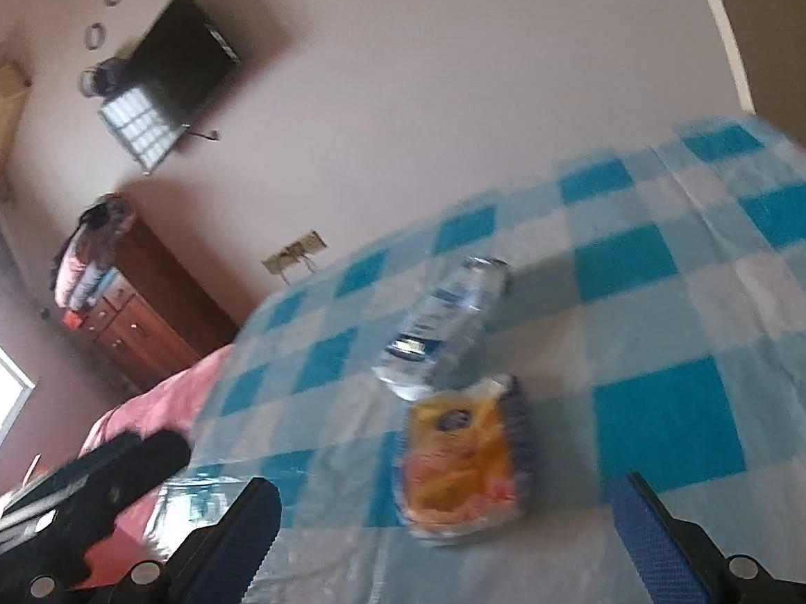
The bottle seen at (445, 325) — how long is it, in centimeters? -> 9.8 centimeters
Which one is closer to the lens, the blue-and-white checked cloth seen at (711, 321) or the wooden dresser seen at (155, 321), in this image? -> the blue-and-white checked cloth
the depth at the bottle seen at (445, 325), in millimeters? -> 233 millimeters
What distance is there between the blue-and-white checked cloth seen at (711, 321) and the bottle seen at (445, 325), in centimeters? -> 13.8 centimeters
